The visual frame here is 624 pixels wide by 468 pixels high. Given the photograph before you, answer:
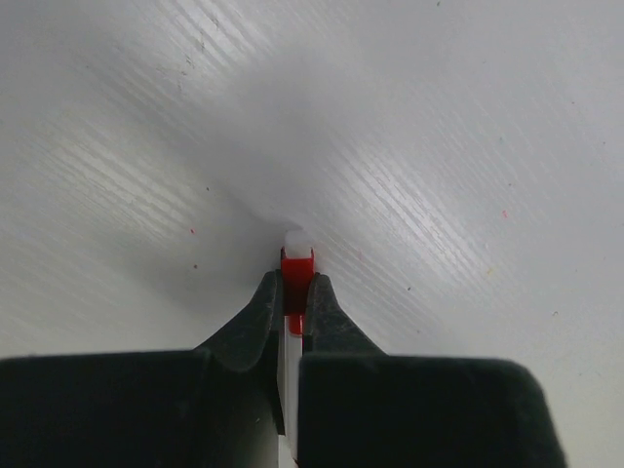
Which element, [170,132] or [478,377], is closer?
[478,377]

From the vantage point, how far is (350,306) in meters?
0.16

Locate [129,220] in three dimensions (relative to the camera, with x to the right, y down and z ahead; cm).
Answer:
(-6.5, -0.7, 13.3)

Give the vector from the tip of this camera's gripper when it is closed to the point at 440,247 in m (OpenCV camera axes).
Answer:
(0.057, -0.013, 0.006)

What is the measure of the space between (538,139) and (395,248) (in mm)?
69

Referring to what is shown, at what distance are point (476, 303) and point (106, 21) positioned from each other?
17.2 cm

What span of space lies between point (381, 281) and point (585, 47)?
0.373ft

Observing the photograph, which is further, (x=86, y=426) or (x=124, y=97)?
(x=124, y=97)

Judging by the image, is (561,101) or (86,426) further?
(561,101)

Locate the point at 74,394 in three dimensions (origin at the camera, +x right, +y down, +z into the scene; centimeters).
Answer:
(-2.0, 1.3, 3.1)

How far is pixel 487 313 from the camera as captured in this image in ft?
0.56

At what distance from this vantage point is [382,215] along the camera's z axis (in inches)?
5.79

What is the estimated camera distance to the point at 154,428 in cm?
3.2

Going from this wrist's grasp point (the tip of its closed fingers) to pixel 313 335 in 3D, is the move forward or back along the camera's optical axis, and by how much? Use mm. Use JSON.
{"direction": "back", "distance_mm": 64}

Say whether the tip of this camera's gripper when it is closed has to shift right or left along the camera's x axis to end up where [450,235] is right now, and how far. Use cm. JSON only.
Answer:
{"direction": "right", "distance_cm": 6.1}

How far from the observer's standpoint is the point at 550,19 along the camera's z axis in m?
0.13

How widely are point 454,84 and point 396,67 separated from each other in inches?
0.89

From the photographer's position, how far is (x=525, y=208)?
0.16 metres

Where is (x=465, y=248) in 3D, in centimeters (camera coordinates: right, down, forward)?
(6.2, 0.4, 15.8)

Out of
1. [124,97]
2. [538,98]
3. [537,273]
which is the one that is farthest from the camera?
[537,273]

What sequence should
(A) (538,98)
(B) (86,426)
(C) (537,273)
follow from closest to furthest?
(B) (86,426)
(A) (538,98)
(C) (537,273)

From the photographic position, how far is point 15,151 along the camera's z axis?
120 mm

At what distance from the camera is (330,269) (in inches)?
5.95

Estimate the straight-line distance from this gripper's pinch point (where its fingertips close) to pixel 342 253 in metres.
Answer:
0.02

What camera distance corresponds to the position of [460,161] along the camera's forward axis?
144 mm

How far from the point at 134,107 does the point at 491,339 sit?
17.5cm

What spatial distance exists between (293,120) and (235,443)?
0.10m
